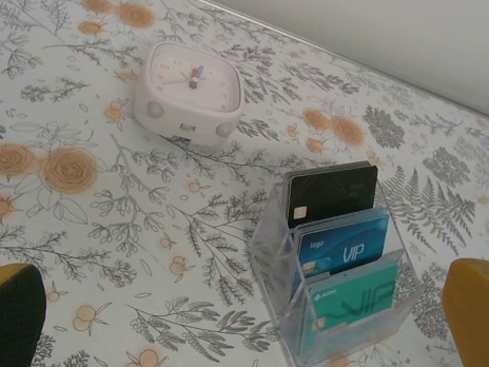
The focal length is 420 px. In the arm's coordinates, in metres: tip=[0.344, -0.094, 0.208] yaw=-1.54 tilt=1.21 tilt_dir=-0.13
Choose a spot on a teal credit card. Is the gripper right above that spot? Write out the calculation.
Teal credit card: at (347, 296)
Where the gripper would land: below the image
Error right in the image ≈ 0.146 m
Error up in the image ≈ 0.069 m
Image right, in the arm's axes = (cos(yaw), sin(yaw)) = (cos(-1.54), sin(-1.54)) = (0.031, -1.000)
Image up, in the arm's axes = (-sin(yaw), cos(yaw)) = (1.000, 0.031)
Move = error right * image right + error up * image up = 0.146 * (0.031, -1.000) + 0.069 * (1.000, 0.031) = (0.074, -0.144) m
New position = tip + move = (0.344, -0.094) + (0.074, -0.144) = (0.418, -0.238) m
Distance to move = sqrt(0.074^2 + (-0.144)^2) = 0.162 m
Lined up (within 0.02 m)? 0.162 >= 0.02, so no
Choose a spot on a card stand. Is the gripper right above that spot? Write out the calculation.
Card stand: at (272, 249)
Where the gripper would land: below the image
Error right in the image ≈ 0.092 m
Error up in the image ≈ 0.097 m
Image right, in the arm's axes = (cos(yaw), sin(yaw)) = (cos(-1.54), sin(-1.54)) = (0.031, -1.000)
Image up, in the arm's axes = (-sin(yaw), cos(yaw)) = (1.000, 0.031)
Move = error right * image right + error up * image up = 0.092 * (0.031, -1.000) + 0.097 * (1.000, 0.031) = (0.100, -0.089) m
New position = tip + move = (0.344, -0.094) + (0.100, -0.089) = (0.444, -0.183) m
Distance to move = sqrt(0.100^2 + (-0.089)^2) = 0.134 m
Lined up (within 0.02 m)? 0.134 >= 0.02, so no
